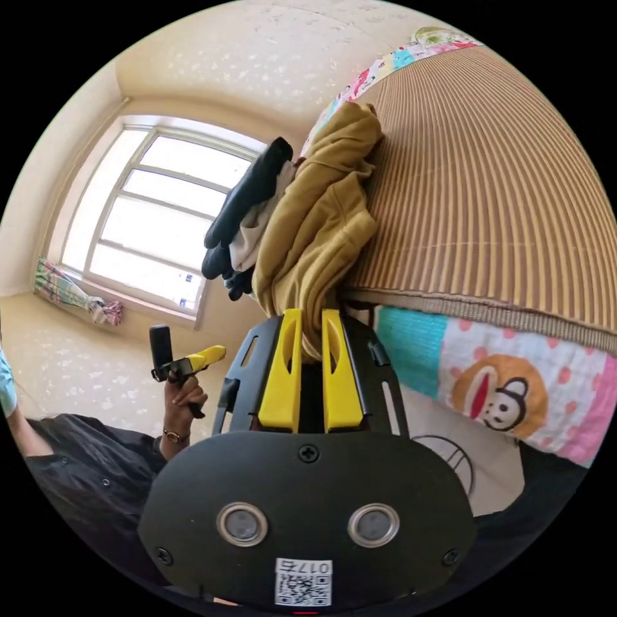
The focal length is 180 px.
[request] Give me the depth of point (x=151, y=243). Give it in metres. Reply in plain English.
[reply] Point (x=151, y=243) sits about 1.141 m away.
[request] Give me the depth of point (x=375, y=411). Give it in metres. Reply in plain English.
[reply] Point (x=375, y=411) sits about 0.060 m away.
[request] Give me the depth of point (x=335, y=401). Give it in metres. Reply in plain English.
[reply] Point (x=335, y=401) sits about 0.066 m away.
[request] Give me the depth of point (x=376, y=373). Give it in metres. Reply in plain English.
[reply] Point (x=376, y=373) sits about 0.074 m away.
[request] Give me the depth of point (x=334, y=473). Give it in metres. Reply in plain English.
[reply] Point (x=334, y=473) sits about 0.039 m away.
